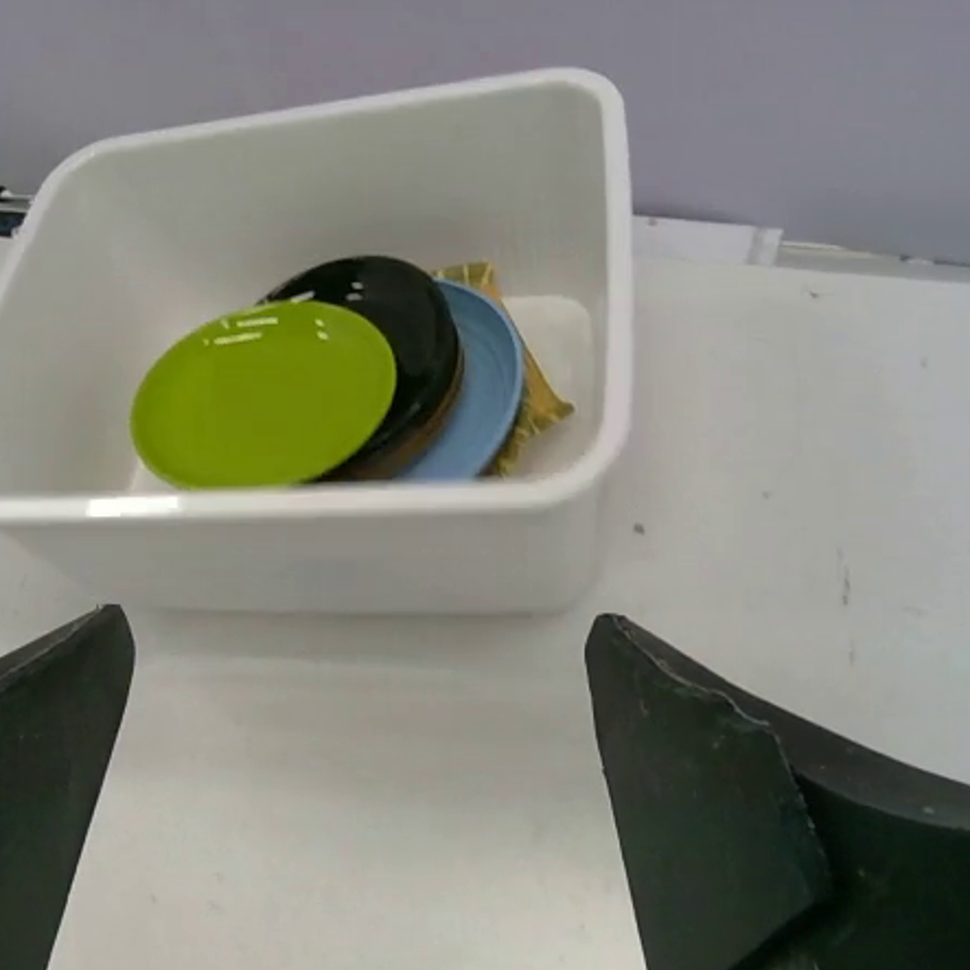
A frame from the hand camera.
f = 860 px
> How much more forward travel do the fingers need to be level with the lime-green plate at (x=268, y=395)?
That'd be 11.2 inches.
> Along the approach vector, what's the offset from the TCP to the light blue plate at (x=491, y=384)?
Roughly 10.8 inches.
> How far should you strafe to line up with the lime-green plate at (x=268, y=395)?
I'd say 2.6 inches to the left.
> Would lining up on the light blue plate at (x=491, y=384) mean heading right? (Y/N)
Y.
